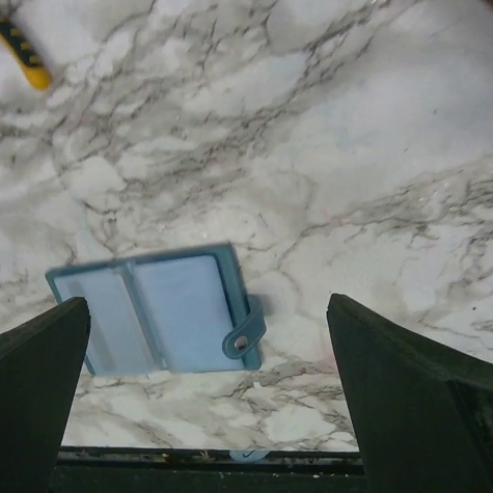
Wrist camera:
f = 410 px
[INFO] the card holder @ x=175, y=311 L/R: left
[INFO] axial distance tip to the card holder @ x=175, y=311: 7.8 cm
